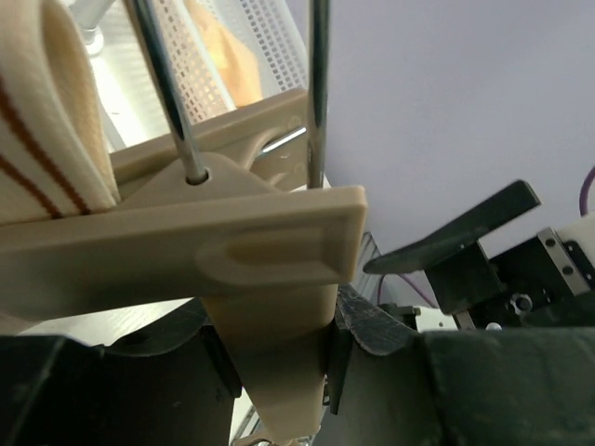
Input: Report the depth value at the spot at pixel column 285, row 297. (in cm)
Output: 8.0 cm
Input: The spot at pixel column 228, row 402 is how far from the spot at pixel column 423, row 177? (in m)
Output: 0.719 m
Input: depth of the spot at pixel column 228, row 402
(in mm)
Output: 94 mm
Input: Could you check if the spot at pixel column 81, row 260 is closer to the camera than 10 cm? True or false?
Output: True
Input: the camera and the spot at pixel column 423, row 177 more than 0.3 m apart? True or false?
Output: True
